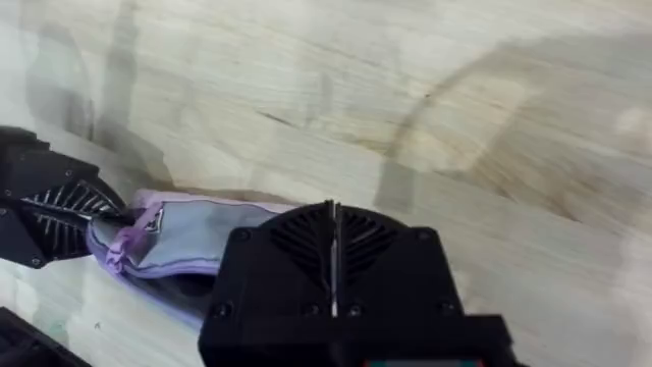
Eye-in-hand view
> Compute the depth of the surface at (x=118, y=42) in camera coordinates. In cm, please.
Around 36.3 centimeters.
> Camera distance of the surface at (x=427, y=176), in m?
Around 0.280 meters.
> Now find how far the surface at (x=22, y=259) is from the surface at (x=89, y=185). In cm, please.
Around 7.3 centimeters.
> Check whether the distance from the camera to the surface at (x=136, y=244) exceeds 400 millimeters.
No.
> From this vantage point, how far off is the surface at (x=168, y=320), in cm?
Around 40.9 centimeters.
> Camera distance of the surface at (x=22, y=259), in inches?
Around 11.5 inches.
